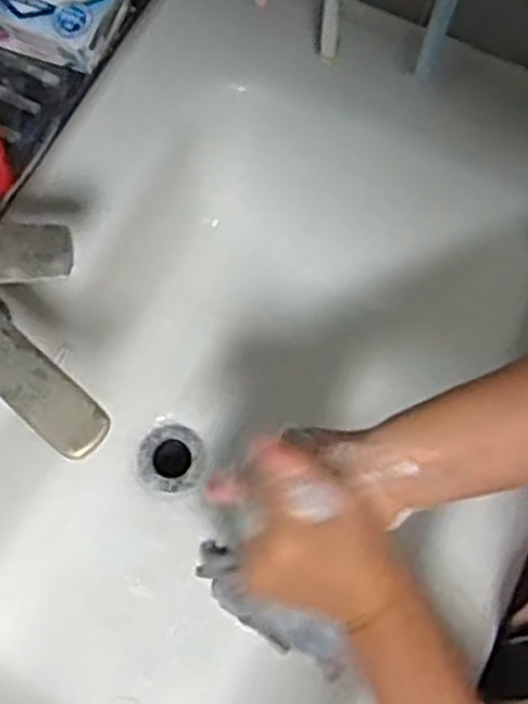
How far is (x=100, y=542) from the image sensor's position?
2.427 feet

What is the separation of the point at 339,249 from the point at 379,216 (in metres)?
0.05

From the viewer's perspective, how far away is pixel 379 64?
70.2 cm

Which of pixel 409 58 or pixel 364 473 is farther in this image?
pixel 409 58

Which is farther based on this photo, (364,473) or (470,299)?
(470,299)

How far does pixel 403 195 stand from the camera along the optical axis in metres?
0.73

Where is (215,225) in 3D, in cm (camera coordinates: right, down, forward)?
(-4.4, -11.6, 77.2)

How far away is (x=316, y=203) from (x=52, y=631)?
16.46 inches

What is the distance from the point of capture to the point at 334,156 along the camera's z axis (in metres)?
0.73

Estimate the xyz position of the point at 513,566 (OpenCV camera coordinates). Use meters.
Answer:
(0.166, 0.141, 0.597)

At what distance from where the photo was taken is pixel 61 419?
0.50m

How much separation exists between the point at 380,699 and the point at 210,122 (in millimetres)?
480

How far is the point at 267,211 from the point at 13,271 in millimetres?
325

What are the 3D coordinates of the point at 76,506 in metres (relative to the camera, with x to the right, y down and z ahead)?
(-0.159, 0.129, 0.738)

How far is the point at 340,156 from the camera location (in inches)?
28.88

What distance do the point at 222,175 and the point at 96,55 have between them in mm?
244

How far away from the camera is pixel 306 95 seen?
0.72m

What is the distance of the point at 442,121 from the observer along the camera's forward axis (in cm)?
70.6

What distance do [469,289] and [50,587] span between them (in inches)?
16.74

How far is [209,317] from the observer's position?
79.0 centimetres
